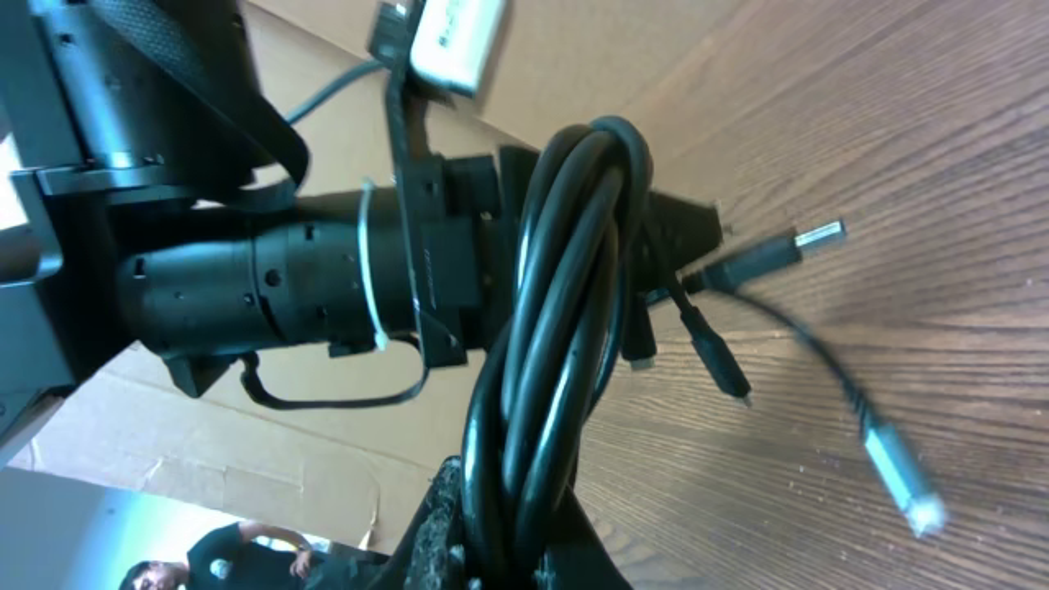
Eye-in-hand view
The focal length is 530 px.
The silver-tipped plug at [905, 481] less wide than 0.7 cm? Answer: no
